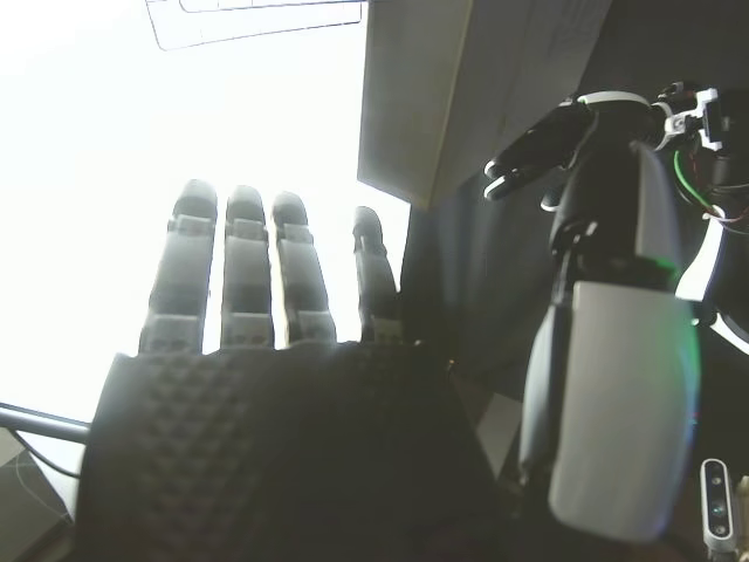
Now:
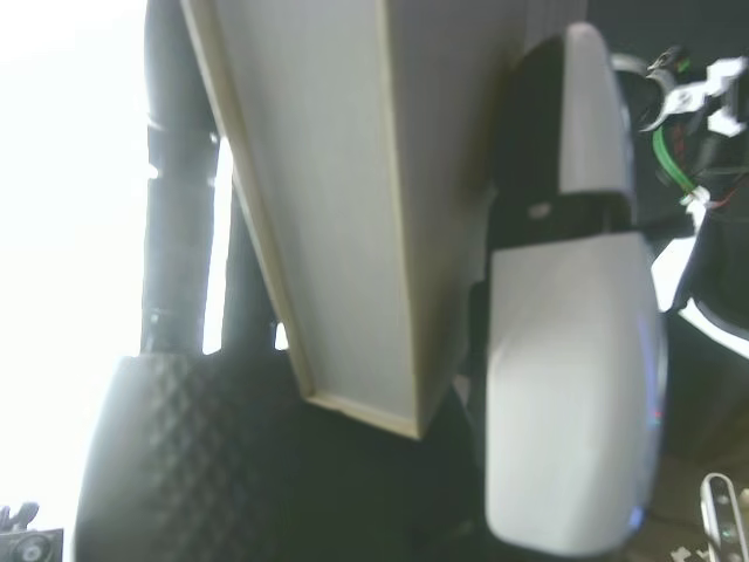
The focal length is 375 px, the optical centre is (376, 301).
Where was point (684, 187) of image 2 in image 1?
[704, 205]
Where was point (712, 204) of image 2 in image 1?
[727, 221]
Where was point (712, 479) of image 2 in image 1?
[708, 463]
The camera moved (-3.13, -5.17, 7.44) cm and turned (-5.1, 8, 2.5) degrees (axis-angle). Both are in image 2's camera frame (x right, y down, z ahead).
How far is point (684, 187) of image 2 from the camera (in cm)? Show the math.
Match in image 1: (704, 205)
Lens distortion: too large to triangulate
Depth: about 48.0 cm
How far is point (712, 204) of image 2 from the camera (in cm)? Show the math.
Match in image 1: (727, 221)
Lens distortion: too large to triangulate
Depth: about 47.5 cm
